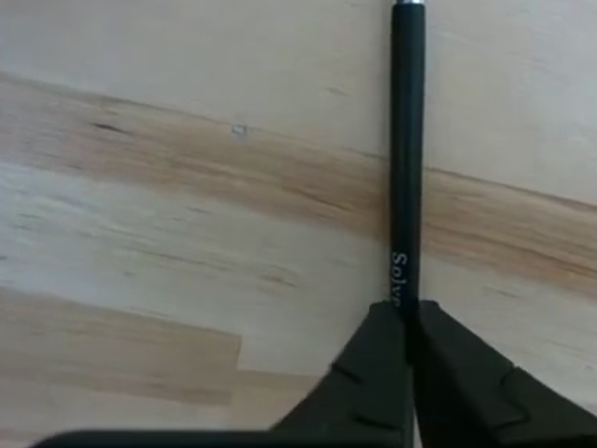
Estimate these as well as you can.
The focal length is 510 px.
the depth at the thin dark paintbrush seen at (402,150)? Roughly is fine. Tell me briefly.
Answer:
Maybe 0.10 m.
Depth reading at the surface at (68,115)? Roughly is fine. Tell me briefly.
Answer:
0.11 m from the camera.
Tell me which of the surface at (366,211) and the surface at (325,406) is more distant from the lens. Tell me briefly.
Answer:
It would be the surface at (366,211).
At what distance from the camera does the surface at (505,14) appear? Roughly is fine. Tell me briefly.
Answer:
The surface at (505,14) sits about 0.09 m away.
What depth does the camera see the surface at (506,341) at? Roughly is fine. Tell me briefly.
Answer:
I'd say 0.11 m.
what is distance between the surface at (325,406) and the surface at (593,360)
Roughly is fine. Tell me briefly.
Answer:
Estimated: 0.08 m.
